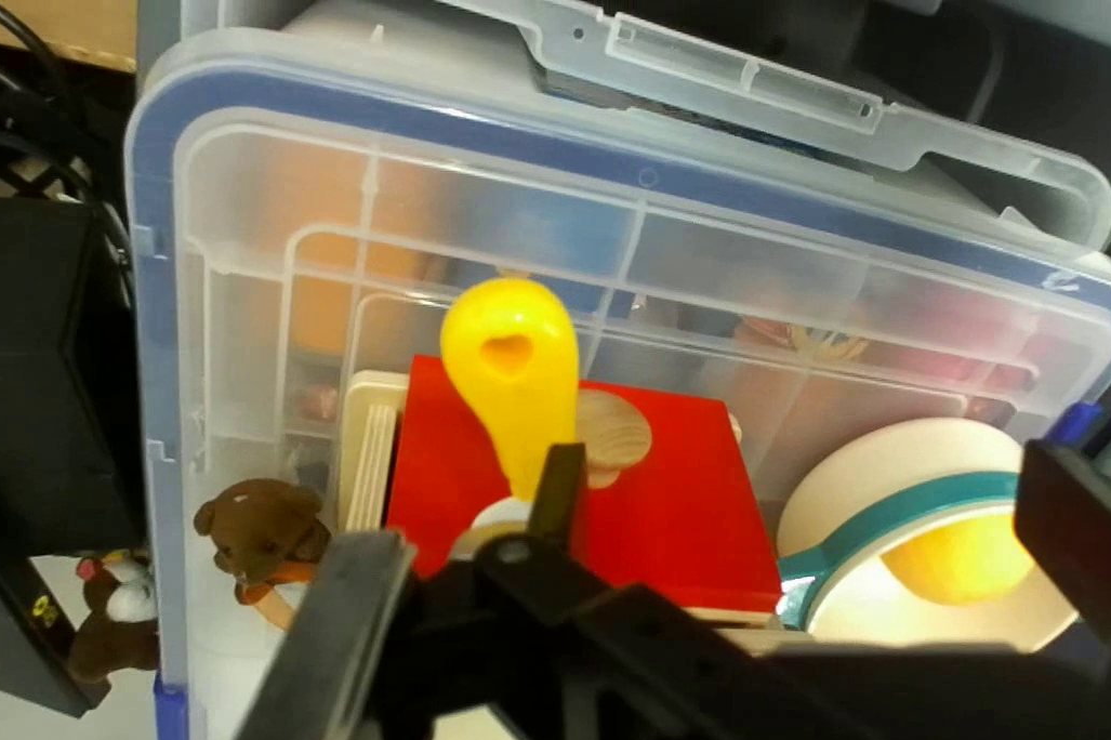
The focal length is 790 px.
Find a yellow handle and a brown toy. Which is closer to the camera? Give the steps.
Yellow handle: at (508, 344), depth ≈ 15.9 cm
Brown toy: at (115, 645), depth ≈ 46.9 cm
Compare the depths: 15.9 < 46.9
Closer to the camera: yellow handle
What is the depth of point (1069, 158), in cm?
34.3
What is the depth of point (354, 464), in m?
0.29
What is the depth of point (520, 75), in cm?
30.1
